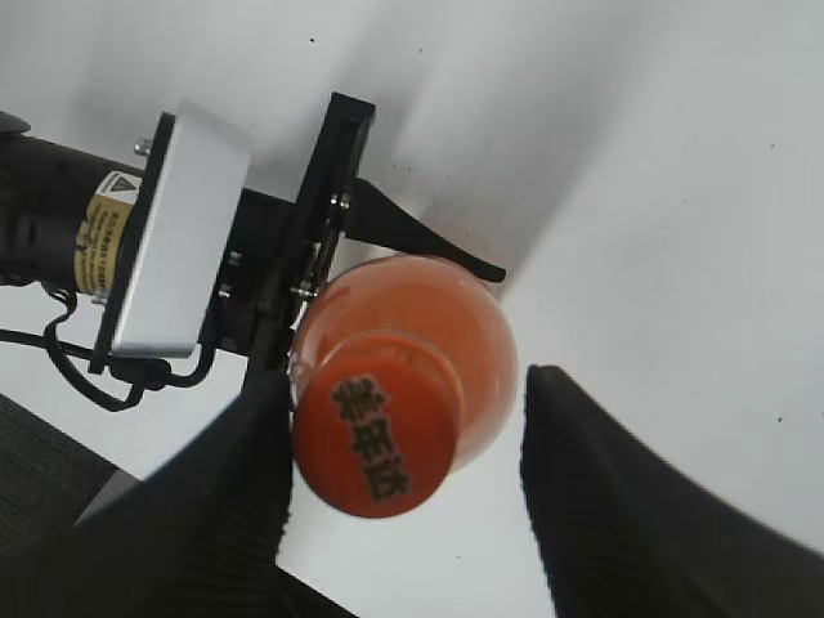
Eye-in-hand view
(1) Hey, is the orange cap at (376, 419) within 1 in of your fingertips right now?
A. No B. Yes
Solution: B. Yes
